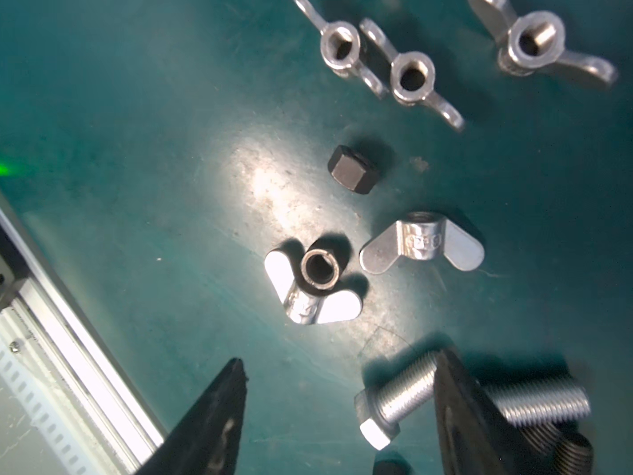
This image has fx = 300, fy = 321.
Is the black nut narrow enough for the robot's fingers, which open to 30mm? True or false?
True.
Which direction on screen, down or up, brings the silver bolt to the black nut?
Up.
